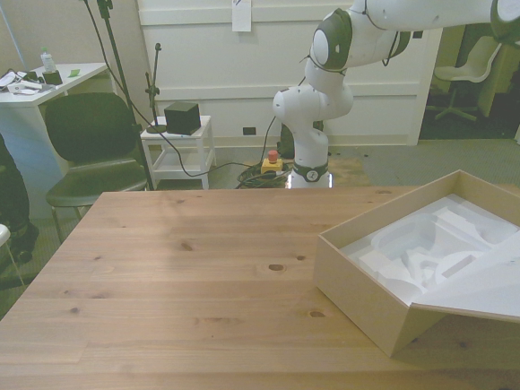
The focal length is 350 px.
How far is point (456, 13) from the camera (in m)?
0.57
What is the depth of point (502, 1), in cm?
42.4
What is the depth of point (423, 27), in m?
0.60
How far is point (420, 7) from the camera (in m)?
0.57
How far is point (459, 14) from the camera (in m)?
0.57
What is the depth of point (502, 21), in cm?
42.6
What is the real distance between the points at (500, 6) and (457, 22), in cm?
17.7
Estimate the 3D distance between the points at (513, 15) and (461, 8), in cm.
18.6
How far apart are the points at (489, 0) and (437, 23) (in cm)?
7.6
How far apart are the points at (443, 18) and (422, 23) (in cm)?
3.1
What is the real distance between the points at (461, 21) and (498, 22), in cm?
17.5
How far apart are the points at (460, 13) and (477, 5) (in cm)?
2.4
